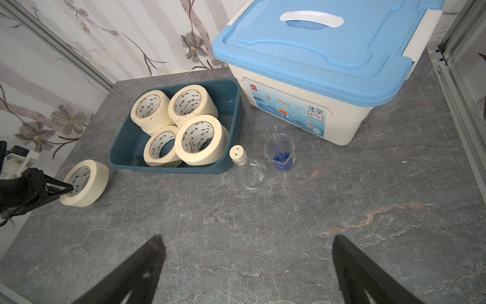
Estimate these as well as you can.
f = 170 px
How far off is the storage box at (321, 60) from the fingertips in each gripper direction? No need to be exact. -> 11 centimeters to the right; 8 centimeters up; 22 centimeters forward
